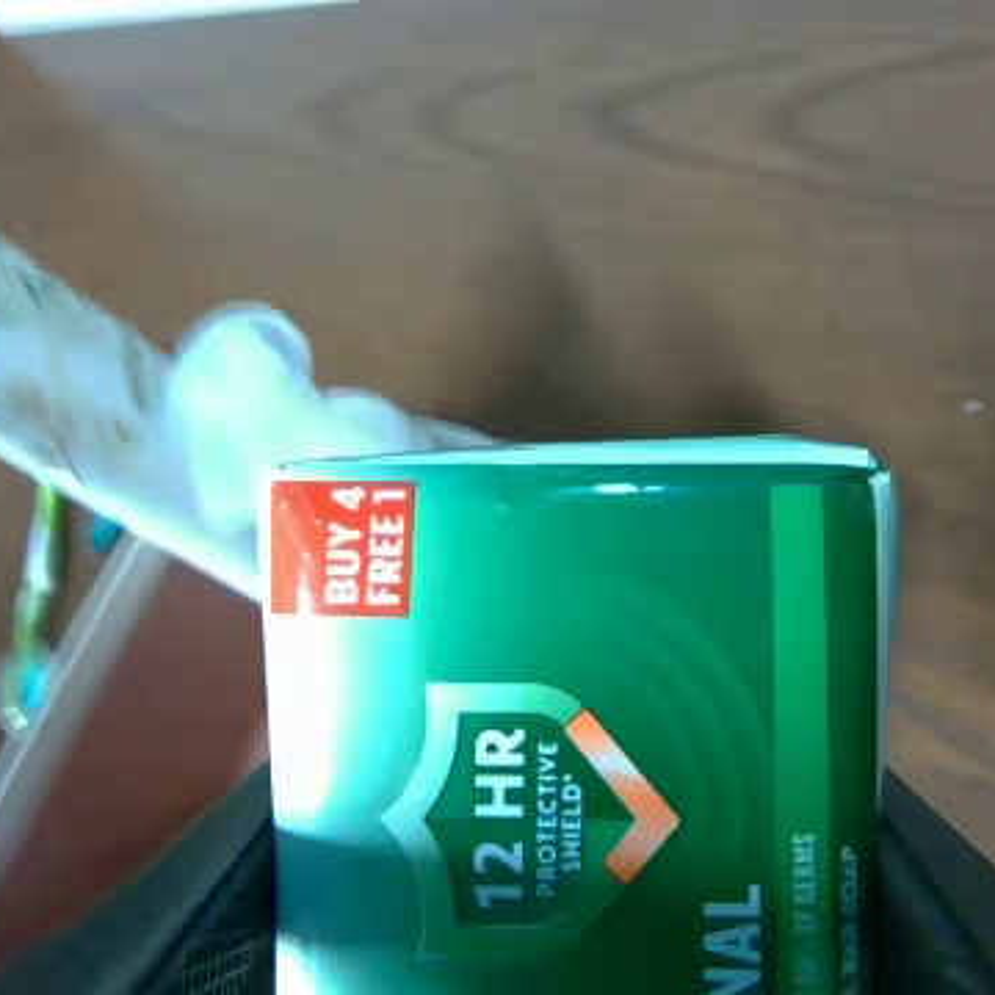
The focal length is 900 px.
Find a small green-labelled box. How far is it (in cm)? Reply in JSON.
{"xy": [584, 620], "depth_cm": 7.1}
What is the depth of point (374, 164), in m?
0.49
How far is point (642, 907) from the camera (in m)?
0.07
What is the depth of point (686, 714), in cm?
7.0
